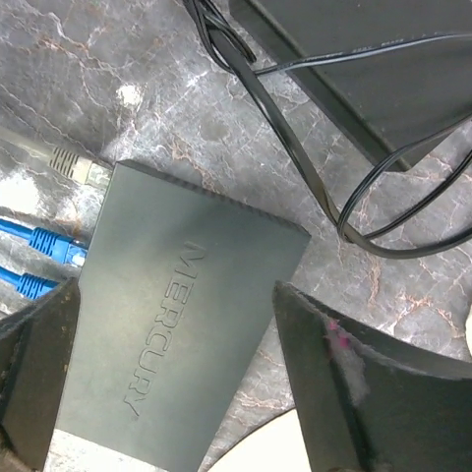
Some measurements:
Is the black power brick near x=380, y=59 leftward or rightward of the gripper? right
What's the along-axis gap between the gripper tips and the black power brick near x=380, y=59? In mm, please. 68
